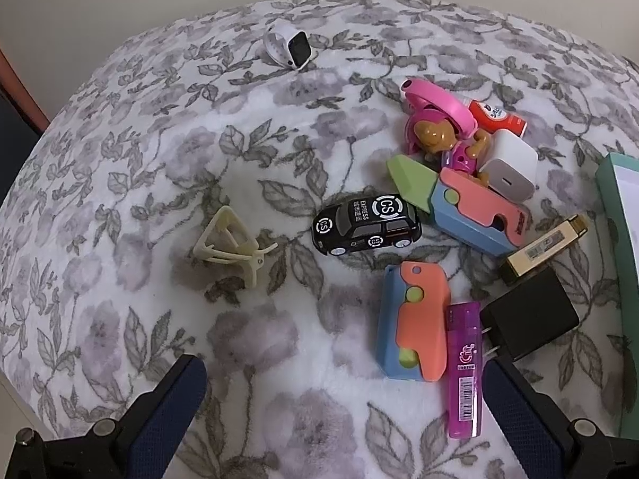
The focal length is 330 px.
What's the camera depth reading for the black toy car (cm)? Maybe 20.1 cm.
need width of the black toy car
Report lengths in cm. 3.4 cm
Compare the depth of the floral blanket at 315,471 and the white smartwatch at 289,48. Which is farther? I think the white smartwatch.
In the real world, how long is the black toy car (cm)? It's about 7.1 cm long.
